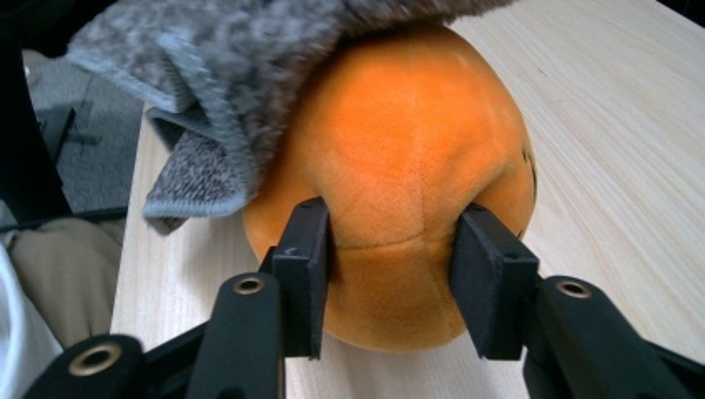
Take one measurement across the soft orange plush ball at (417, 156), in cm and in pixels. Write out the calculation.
Physical size ≈ 7.9 cm
Opposite edges: (328, 304), (479, 55)
Apparent size = √((479 - 328)² + (304 - 55)²) = 291 px
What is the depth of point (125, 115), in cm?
124.4
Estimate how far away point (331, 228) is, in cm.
8.9
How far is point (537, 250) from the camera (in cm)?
21.2
